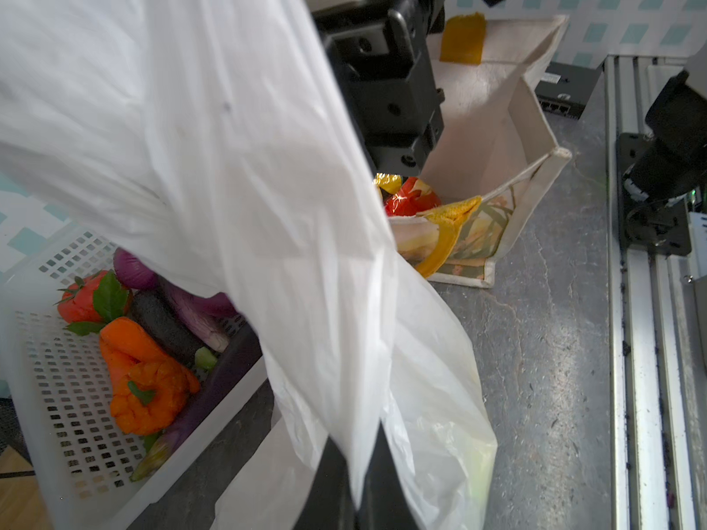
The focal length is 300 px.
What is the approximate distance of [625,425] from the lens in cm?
30.1

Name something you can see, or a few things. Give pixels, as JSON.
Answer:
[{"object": "red crisp packet", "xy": [412, 202]}]

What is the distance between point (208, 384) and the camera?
321 millimetres

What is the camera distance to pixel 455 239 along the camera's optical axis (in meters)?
0.22

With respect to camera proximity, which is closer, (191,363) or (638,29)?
(191,363)

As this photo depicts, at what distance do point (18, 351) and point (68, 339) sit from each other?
59mm

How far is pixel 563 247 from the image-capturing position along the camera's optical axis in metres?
0.39

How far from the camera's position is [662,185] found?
1.196 ft

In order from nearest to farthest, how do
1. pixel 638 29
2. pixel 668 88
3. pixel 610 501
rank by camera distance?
1. pixel 610 501
2. pixel 668 88
3. pixel 638 29

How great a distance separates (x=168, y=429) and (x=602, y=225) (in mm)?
571

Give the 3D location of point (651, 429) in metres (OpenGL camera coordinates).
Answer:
(0.296, -0.152, -0.293)

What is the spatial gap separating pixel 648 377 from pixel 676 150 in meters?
0.24

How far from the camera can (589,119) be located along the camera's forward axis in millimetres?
482

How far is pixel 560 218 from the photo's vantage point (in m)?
0.41

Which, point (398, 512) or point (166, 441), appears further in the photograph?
point (166, 441)

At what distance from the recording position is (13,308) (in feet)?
1.19

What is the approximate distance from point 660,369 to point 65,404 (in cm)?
62.8

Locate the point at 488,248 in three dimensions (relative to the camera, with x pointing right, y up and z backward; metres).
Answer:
(0.152, 0.017, -0.329)
